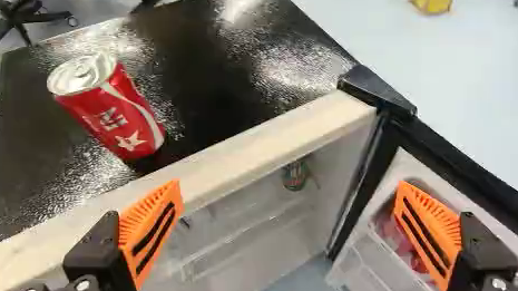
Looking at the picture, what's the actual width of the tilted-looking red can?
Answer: approx. 61mm
